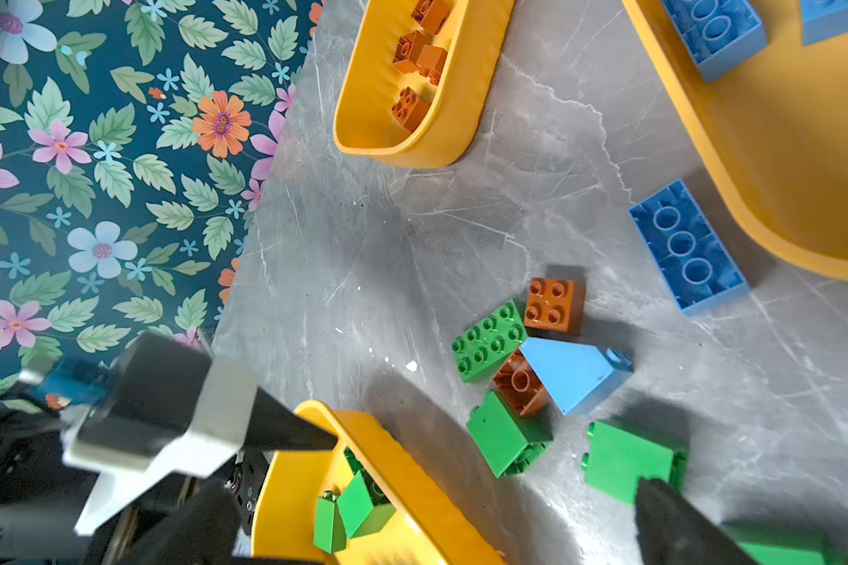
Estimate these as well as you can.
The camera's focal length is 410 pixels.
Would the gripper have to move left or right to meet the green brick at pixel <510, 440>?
Right

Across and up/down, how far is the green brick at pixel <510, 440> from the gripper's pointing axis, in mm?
53 millimetres to the right, then 115 millimetres down

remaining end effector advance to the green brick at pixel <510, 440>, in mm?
118 millimetres

